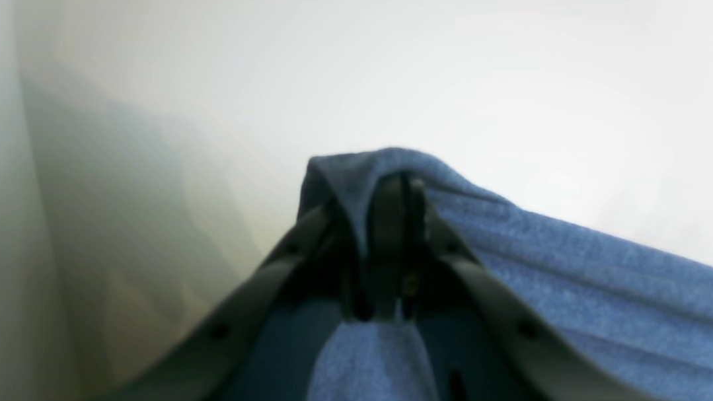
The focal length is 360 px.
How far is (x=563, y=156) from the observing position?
15.94 inches

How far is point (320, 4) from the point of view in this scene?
0.378 m

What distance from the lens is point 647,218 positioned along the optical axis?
16.47 inches

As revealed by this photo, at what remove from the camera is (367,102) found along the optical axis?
399 millimetres

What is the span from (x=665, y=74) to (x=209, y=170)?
524mm

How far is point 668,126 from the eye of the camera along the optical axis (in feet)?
1.283

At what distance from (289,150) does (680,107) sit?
0.447m

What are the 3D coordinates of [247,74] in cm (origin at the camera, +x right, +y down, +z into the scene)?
(-11.6, -13.5, 39.9)

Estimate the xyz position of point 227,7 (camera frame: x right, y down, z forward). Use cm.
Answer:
(-13.1, -19.7, 38.2)

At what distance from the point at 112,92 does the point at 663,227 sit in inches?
26.41

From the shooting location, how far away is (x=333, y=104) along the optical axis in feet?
1.319

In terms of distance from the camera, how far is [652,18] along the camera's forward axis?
364 mm

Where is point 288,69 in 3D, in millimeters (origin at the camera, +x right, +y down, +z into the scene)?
(-72, -141, 395)

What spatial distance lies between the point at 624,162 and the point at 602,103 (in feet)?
0.251

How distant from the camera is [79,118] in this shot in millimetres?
429

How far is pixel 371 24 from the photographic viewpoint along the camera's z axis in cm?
38.0

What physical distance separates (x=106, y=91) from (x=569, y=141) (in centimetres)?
52.5

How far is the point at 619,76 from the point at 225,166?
0.454m
